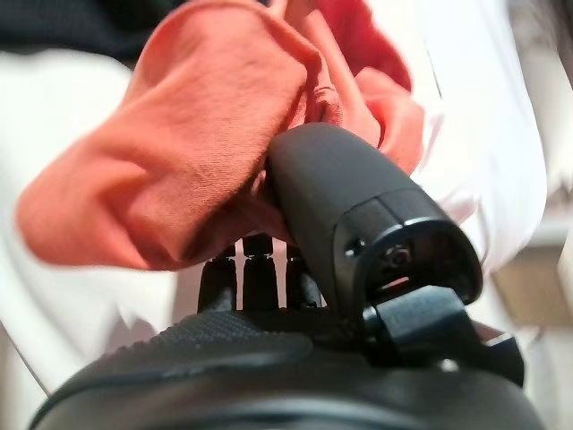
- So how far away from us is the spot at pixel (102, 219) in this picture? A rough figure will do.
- 0.10 m
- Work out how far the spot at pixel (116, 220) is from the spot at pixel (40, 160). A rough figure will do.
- 0.26 m
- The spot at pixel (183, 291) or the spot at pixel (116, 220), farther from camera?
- the spot at pixel (183, 291)
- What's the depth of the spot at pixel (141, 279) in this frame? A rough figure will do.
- 0.28 m
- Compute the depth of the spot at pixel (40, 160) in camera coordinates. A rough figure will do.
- 0.27 m
